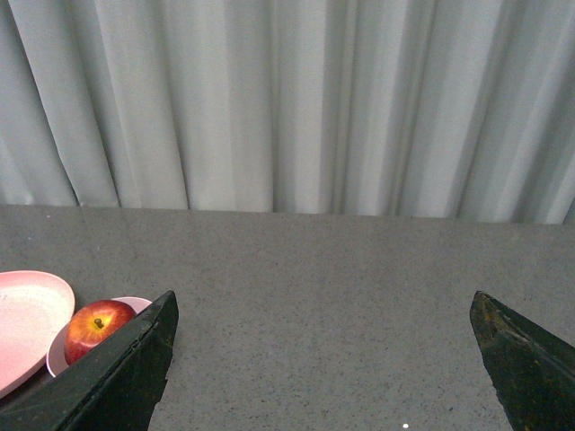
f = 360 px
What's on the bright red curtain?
The curtain is grey, with nothing on it.
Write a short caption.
An apple sits in a pink bowl beside a pink plate on a dark speckled table, with a grey curtain behind.
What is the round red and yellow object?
It is an apple.
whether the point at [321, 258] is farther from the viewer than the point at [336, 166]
no
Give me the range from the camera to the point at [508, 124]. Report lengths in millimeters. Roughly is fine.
I'd say 636 mm.
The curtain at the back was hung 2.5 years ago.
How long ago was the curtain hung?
The curtain was hung 2.5 years ago.
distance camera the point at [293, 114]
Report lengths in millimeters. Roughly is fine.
644 mm.
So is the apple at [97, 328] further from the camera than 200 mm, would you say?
yes
